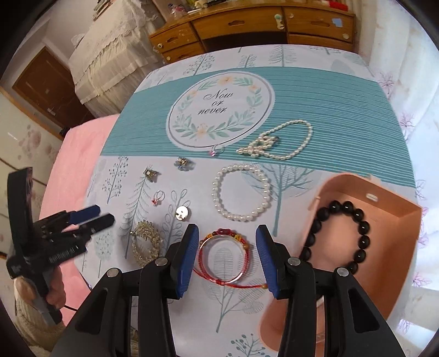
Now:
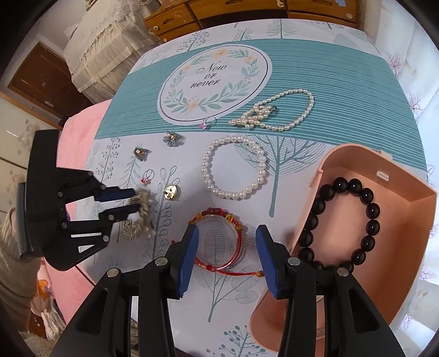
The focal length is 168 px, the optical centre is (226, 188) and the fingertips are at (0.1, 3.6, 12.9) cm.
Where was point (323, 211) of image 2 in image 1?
[319, 230]
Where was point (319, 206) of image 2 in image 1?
[316, 226]
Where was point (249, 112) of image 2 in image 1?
[255, 142]
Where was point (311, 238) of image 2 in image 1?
[309, 253]
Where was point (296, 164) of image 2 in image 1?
[296, 190]
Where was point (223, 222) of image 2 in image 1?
[232, 241]
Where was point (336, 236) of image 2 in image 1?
[331, 251]
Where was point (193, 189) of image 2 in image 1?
[203, 212]
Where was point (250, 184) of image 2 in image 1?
[256, 208]
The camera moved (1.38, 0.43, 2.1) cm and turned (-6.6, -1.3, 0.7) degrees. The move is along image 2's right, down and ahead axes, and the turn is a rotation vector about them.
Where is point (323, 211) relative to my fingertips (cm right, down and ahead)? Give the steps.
In image 1: (319, 230)
Lens distortion: too large to triangulate
Depth: about 12.5 cm
Right of the camera: about 8.2 cm
Down from the camera: about 2.0 cm
From the fingertips = (right, down, depth) - fingertips = (8.2, 2.0, 12.5) - (0.1, 3.6, 12.9) = (8.1, -1.6, -0.4) cm
Would closing now pinch that exact spot? no
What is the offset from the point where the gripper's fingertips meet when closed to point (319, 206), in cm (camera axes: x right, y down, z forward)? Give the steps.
In image 1: (316, 226)
Lens distortion: too large to triangulate
Depth: about 12.4 cm
Right of the camera: about 7.8 cm
Down from the camera: about 1.5 cm
From the fingertips = (right, down, depth) - fingertips = (7.8, 1.5, 12.4) - (0.1, 3.6, 12.9) = (7.7, -2.1, -0.5) cm
Would closing now pinch that exact spot? no
